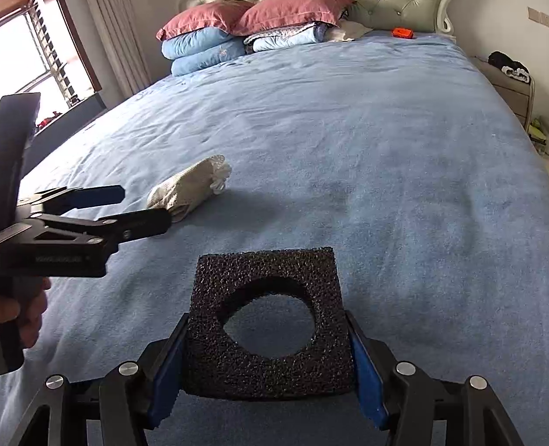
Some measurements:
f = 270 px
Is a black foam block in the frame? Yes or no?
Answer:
Yes
